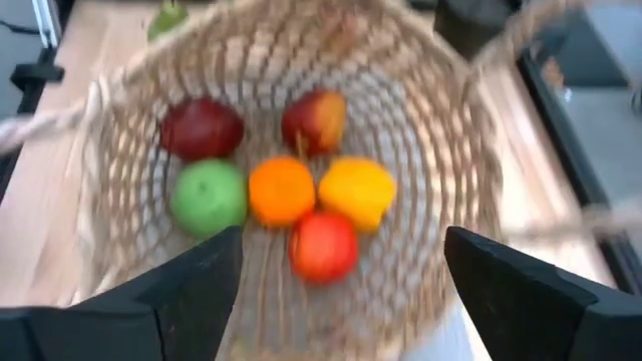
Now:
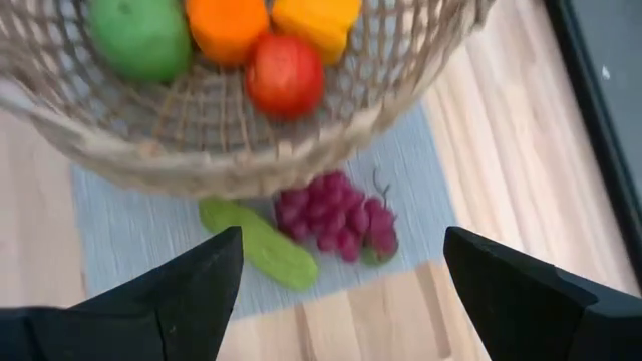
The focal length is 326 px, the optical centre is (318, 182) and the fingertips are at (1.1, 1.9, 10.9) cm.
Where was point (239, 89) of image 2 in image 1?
[281, 247]
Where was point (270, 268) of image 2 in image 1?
out of view
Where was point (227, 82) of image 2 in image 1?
[272, 239]
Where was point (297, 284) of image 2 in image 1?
out of view
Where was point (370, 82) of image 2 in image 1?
[401, 254]
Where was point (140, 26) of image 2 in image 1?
[210, 201]
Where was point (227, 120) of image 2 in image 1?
[266, 275]
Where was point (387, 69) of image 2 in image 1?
[417, 246]
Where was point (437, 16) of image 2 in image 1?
[463, 215]
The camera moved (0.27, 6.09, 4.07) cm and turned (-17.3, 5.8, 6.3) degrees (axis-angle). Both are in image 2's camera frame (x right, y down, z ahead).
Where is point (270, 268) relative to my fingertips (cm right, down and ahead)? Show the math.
In image 1: out of view, so can't triangulate
Depth by eye ≈ 27.3 cm
Right of the camera = (x - centre x) × depth / focal length = (270 - 318) × 27.3 / 326 = -4.0 cm
Down from the camera = (y - centre y) × depth / focal length = (268 - 182) × 27.3 / 326 = 7.2 cm
Offset = (right, down, depth) - fingertips = (-4.0, 7.2, 27.3) - (1.1, 1.9, 10.9) = (-5.1, 5.3, 16.4) cm
Between the fingers? no
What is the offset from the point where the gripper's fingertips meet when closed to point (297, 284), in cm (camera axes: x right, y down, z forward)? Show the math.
In image 1: out of view, so can't triangulate
Depth by eye ≈ 27.6 cm
Right of the camera = (x - centre x) × depth / focal length = (297 - 318) × 27.6 / 326 = -1.8 cm
Down from the camera = (y - centre y) × depth / focal length = (284 - 182) × 27.6 / 326 = 8.6 cm
Offset = (right, down, depth) - fingertips = (-1.8, 8.6, 27.6) - (1.1, 1.9, 10.9) = (-2.9, 6.7, 16.7) cm
Between the fingers? no
